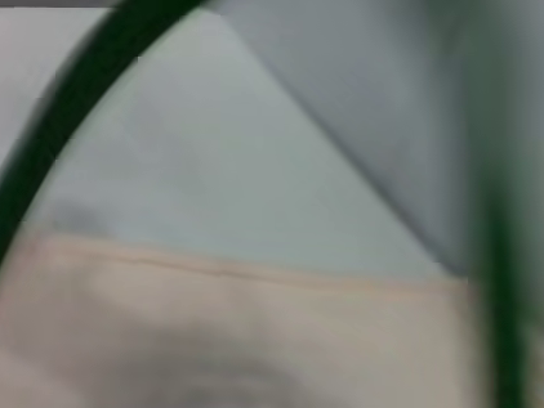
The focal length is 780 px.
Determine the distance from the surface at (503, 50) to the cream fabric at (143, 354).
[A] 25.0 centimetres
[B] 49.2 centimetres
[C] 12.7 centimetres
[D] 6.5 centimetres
A
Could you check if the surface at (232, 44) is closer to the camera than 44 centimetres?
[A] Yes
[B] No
B
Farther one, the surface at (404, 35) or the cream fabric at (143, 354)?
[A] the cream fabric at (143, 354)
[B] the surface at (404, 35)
B
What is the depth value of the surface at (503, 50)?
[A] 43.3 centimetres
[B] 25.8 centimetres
A
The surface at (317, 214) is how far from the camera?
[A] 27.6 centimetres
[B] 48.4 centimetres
B
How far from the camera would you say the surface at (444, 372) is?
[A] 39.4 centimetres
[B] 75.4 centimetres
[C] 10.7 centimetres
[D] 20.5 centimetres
A
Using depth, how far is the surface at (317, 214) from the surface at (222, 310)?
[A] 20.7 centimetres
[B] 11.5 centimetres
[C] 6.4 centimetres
B
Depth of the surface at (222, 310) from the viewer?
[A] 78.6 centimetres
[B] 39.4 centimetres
B
